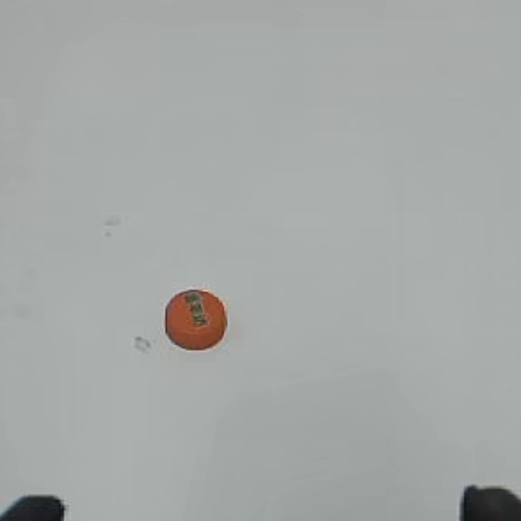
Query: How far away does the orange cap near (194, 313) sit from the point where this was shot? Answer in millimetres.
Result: 413mm.
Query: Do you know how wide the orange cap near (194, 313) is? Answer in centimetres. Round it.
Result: 3cm.
